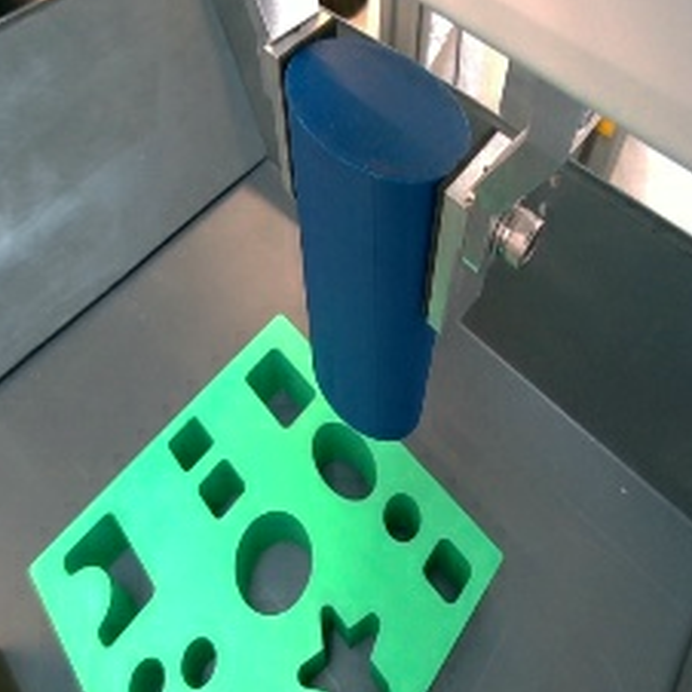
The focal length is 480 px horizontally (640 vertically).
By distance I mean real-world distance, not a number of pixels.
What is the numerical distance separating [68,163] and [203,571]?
13.87 inches

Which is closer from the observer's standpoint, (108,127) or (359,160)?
(359,160)

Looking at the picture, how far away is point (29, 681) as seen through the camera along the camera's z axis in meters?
0.343

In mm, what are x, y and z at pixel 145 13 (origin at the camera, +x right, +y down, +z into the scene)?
(-222, -276, 520)

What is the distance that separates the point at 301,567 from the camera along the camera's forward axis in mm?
373

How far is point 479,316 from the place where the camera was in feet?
1.479

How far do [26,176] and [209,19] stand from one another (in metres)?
0.243

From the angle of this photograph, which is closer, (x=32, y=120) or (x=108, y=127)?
(x=32, y=120)

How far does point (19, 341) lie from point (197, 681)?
308 millimetres

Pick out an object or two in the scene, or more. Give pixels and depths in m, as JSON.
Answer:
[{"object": "peg", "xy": [365, 261], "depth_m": 0.129}]

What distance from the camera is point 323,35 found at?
0.459 feet

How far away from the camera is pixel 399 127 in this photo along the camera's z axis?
120mm

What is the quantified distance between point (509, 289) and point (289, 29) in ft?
1.049

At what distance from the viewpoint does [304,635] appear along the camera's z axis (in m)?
0.307

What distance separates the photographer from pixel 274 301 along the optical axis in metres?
0.494

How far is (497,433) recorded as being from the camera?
0.422m

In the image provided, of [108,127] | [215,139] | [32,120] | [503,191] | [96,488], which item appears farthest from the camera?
[215,139]

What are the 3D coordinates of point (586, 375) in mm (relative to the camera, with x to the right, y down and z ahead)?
(201, 18, 396)
